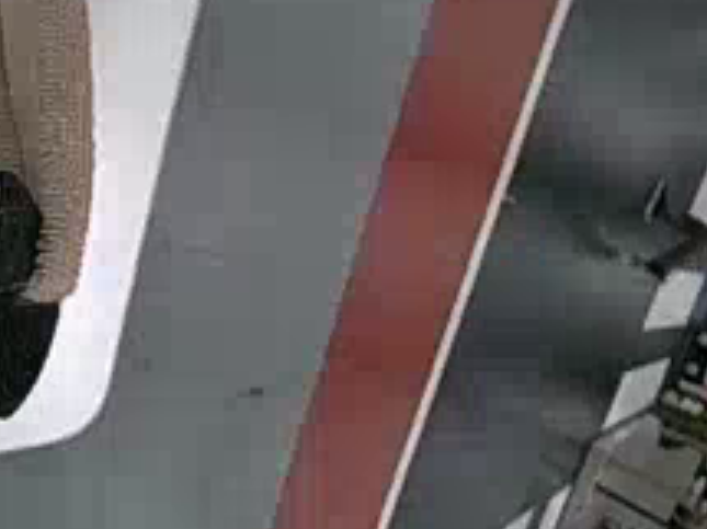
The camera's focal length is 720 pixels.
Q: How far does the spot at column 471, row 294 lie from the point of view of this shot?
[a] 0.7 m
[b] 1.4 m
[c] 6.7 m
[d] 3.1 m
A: [d] 3.1 m
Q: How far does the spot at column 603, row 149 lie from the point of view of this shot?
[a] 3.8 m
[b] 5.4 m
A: [a] 3.8 m
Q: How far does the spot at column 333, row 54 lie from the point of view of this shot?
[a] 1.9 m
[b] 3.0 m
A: [a] 1.9 m
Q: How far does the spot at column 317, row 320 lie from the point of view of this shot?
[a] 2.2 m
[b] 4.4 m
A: [a] 2.2 m
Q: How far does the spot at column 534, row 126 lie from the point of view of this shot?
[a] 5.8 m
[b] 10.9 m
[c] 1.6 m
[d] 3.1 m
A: [d] 3.1 m
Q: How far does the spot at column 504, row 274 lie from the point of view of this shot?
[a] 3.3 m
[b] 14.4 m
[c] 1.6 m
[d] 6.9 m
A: [a] 3.3 m
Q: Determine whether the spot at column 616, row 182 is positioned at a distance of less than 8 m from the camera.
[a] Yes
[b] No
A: [a] Yes
